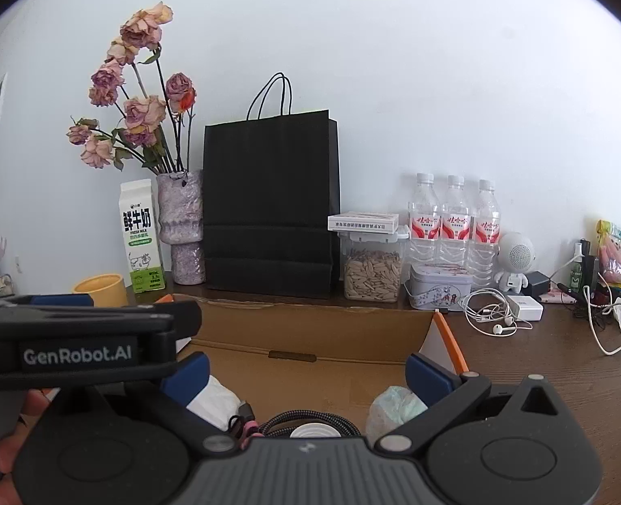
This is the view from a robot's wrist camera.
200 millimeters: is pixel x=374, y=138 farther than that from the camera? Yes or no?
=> Yes.
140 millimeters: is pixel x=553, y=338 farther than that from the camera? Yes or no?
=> Yes.
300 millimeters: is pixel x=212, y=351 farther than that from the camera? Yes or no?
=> Yes.
